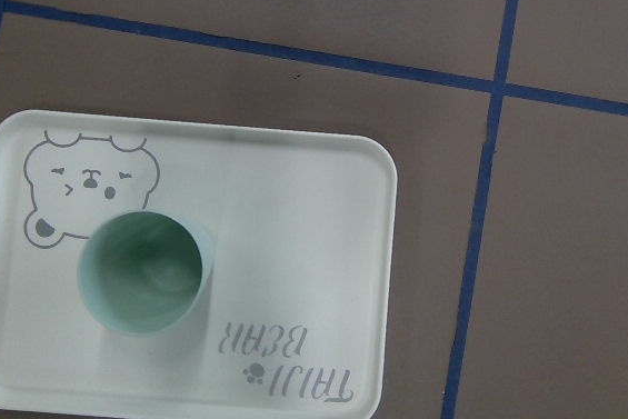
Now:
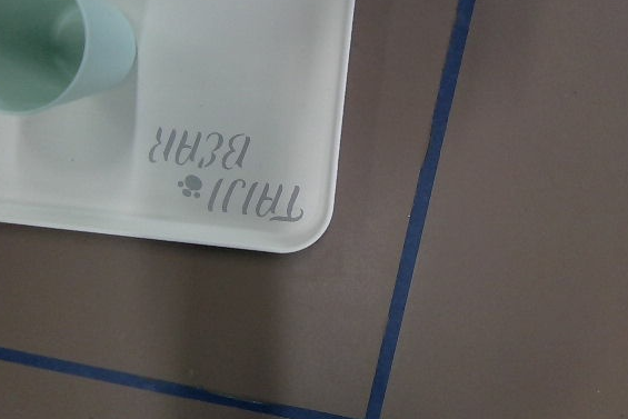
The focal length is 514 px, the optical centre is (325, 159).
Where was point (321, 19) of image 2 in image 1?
[365, 230]
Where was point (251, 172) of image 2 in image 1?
[308, 359]
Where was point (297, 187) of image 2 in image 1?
[347, 371]
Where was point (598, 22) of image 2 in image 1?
[580, 228]
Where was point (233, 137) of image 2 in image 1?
[293, 328]
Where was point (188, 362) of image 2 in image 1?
out of view
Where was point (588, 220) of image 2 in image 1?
[592, 390]
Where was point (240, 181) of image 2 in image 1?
[298, 368]
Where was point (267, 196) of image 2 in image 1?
[321, 380]
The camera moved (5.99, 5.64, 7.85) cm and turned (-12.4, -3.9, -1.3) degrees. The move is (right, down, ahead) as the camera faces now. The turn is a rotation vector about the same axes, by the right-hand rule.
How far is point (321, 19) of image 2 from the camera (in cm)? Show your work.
In image 1: (365, 230)
Lens distortion: small
Without the rotation = (365, 230) rotated by (12.4, 3.9, 1.3) degrees = (400, 120)
Shift in y = 120 - 19 = 101 px
Pixels from centre = 120 - 159 = -39 px
Depth = (focal length × move down - pixels from centre × move ahead) / shift = (514 × 5.64 - (-39) × 7.85) / 101 = (2898.96 - (-306.15)) / 101 = 3205.11 / 101 = 31.7 cm
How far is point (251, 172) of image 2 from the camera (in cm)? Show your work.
In image 1: (308, 359)
Lens distortion: small
Without the rotation = (308, 359) rotated by (12.4, 3.9, 1.3) degrees = (340, 239)
Shift in x = 340 - 251 = 89 px
Pixels from centre = 340 - 325 = 15 px
Depth = (focal length × move right - pixels from centre × move ahead) / shift = (514 × 5.99 - 15 × 7.85) / 89 = (3078.86 - 117.75) / 89 = 2961.11 / 89 = 33.3 cm
